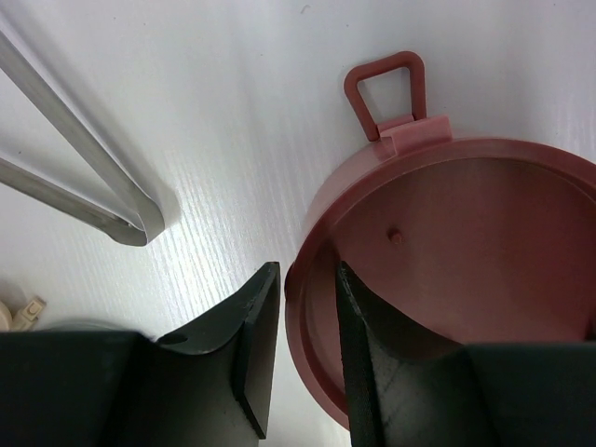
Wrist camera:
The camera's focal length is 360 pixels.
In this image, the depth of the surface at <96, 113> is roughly 7.7 inches.
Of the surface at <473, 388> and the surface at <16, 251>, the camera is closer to the surface at <473, 388>.
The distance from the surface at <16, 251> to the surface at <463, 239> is 10.1 inches.
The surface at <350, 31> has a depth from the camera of 6.9 inches.
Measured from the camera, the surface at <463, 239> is 5.4 inches away.
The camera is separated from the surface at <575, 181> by 4.8 inches.
